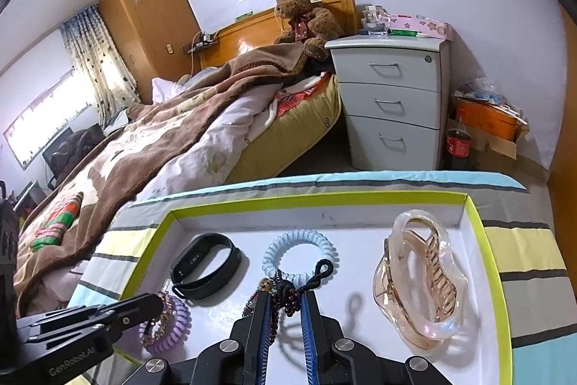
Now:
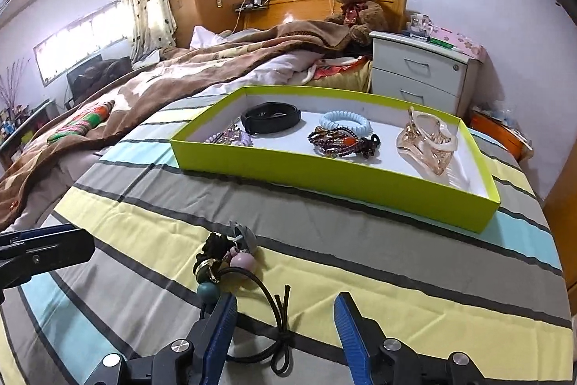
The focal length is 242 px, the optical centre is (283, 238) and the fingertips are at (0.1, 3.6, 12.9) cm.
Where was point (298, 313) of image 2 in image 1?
out of view
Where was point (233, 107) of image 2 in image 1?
[168, 242]
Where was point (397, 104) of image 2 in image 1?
[368, 196]
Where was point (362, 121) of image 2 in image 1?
[322, 244]
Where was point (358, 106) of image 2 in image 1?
[316, 212]
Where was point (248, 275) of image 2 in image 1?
out of view
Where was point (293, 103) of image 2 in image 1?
[233, 231]
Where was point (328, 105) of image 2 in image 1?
[280, 218]
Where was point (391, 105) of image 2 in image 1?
[360, 202]
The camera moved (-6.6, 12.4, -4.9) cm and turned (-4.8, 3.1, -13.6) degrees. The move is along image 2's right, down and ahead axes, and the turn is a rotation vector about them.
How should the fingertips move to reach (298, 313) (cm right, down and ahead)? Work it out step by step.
Match in image 1: out of view, so can't triangulate
Depth: about 12.5 cm
Right of the camera = (x - centre x) * depth / focal length = (298 - 283) * 12.5 / 242 = 0.8 cm
Down from the camera = (y - centre y) * depth / focal length = (313 - 238) * 12.5 / 242 = 3.9 cm
Offset = (right, down, depth) - fingertips = (0.8, 3.9, 12.5) - (0.1, 3.6, 12.9) = (0.7, 0.3, -0.4) cm
Between the fingers? yes
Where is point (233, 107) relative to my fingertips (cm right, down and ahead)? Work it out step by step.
Match in image 1: (168, 242)
Lens distortion: too large to triangulate
Depth: about 26.9 cm
Right of the camera: about -6.3 cm
Down from the camera: about -16.5 cm
Offset = (right, down, depth) - fingertips = (-6.3, -16.5, 26.9) - (0.1, 3.6, 12.9) = (-6.4, -20.1, 14.0) cm
Between the fingers? no
